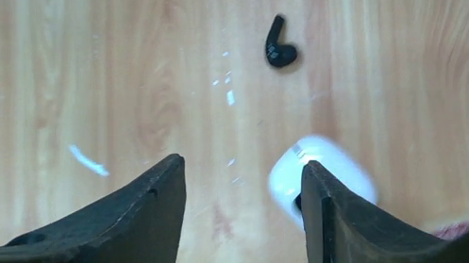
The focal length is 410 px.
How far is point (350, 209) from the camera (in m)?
0.094
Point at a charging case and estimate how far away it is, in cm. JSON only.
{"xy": [313, 148], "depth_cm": 21.2}
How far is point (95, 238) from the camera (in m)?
0.077
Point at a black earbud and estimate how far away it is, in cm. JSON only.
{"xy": [280, 52], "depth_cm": 22.4}
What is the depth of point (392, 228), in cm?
8.2
